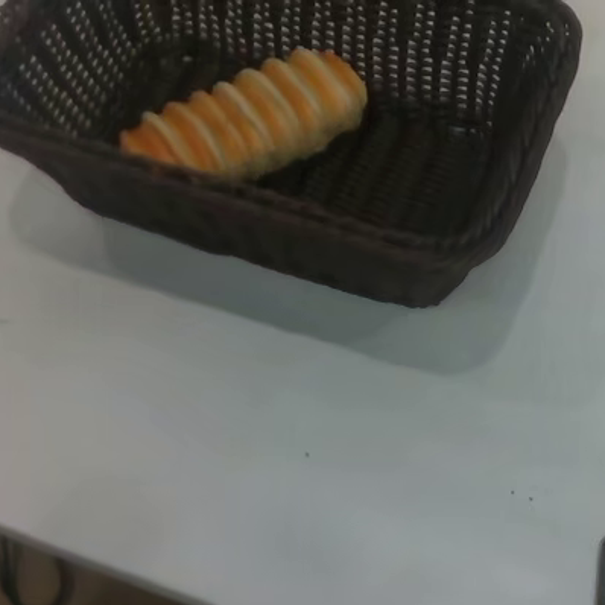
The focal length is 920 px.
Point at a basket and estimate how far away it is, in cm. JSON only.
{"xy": [391, 259], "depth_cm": 42.2}
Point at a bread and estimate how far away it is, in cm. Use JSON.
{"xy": [245, 114], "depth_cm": 50.3}
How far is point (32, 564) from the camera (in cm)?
127.2
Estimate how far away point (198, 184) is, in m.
0.434
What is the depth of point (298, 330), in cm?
51.2
